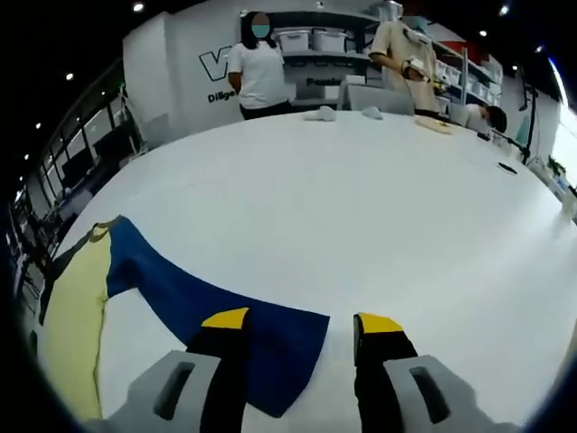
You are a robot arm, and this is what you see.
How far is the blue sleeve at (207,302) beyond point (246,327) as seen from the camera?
Approximately 59 mm.
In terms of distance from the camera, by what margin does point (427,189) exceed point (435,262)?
Approximately 99 mm.
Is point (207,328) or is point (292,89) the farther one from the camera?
Point (292,89).
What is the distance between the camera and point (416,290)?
Approximately 145 mm.
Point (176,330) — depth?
Approximately 130 mm.
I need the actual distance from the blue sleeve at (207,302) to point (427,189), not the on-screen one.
Approximately 343 mm.
